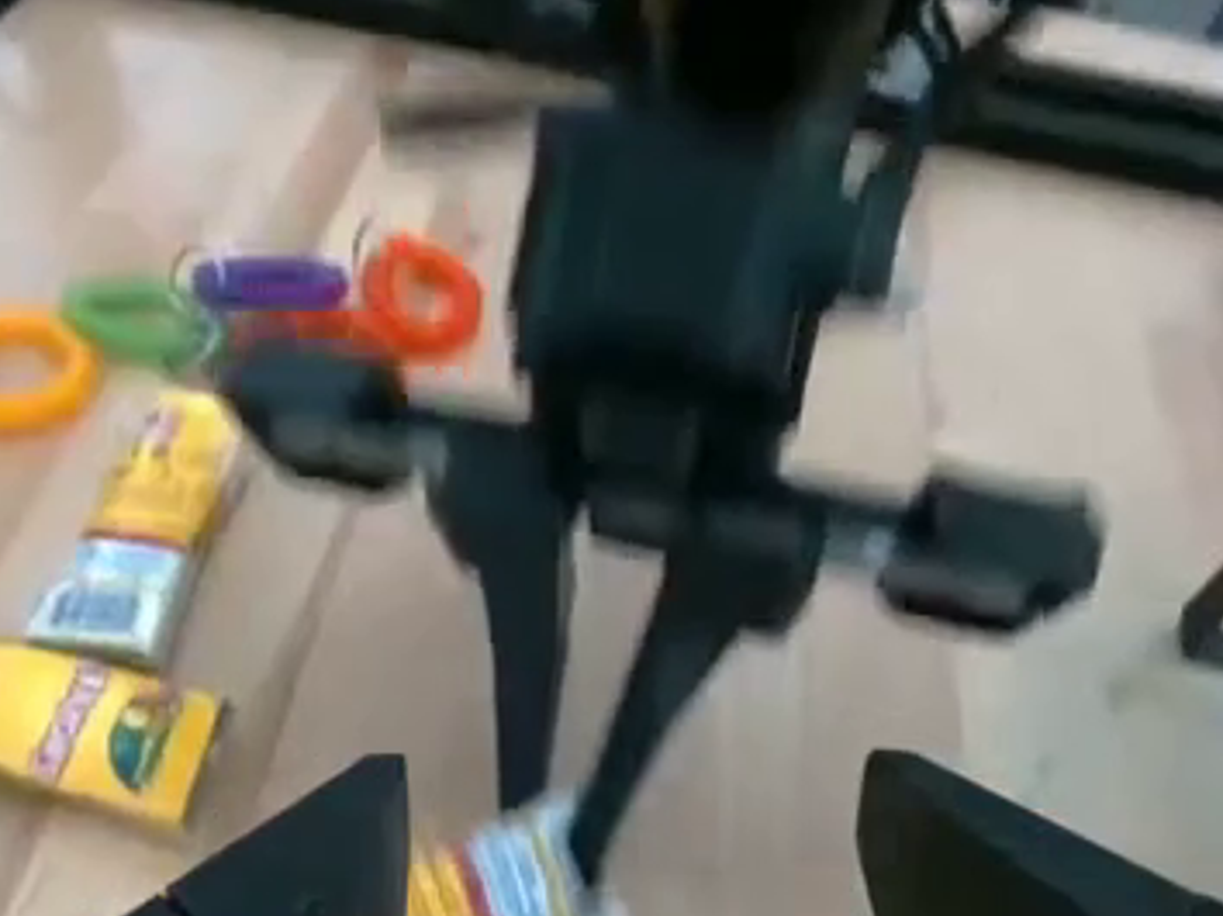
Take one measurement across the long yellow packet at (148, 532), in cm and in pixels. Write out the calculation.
Physical size ≈ 3.2 cm
Edges: (101, 505), (201, 562)
Size in the image = sqrt((201 - 101)^2 + (562 - 505)^2) = 115 px
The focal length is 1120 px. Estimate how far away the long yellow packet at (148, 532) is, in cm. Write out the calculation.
Distance = focal length * physical size / size in the image = 1120 * 3.2 / 115 = 31.2 cm
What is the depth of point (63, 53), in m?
0.496
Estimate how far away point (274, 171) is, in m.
0.457
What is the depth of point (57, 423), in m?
0.354
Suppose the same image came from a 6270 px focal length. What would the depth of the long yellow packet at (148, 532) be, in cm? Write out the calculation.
Distance = focal length * physical size / size in the image = 6270 * 3.2 / 115 = 174.5 cm
